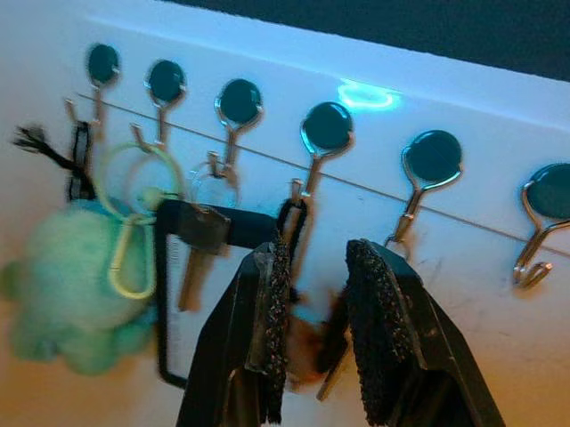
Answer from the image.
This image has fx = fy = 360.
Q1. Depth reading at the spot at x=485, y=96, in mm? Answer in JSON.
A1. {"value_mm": 124}

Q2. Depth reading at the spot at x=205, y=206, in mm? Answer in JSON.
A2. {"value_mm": 162}

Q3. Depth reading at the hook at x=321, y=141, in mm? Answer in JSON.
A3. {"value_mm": 143}

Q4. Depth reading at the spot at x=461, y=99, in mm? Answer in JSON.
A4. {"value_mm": 126}

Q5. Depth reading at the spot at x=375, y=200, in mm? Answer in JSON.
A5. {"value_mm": 142}

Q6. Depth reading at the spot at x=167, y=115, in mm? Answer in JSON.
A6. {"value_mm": 171}

